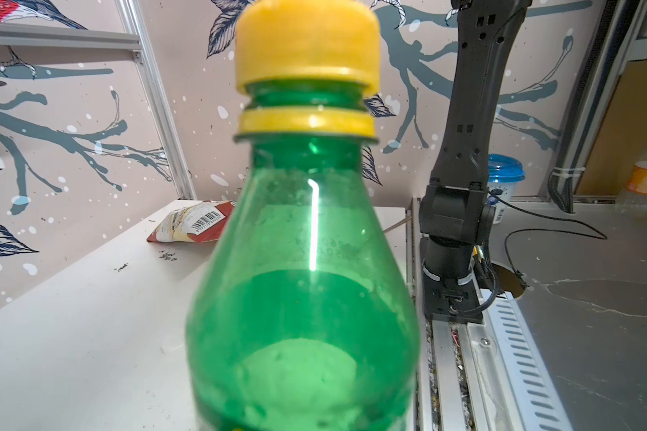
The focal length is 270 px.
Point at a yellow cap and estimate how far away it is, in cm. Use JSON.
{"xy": [311, 39], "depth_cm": 5.8}
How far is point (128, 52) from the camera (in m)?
0.751
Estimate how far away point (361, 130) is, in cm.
6.7
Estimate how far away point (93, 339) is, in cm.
41.7
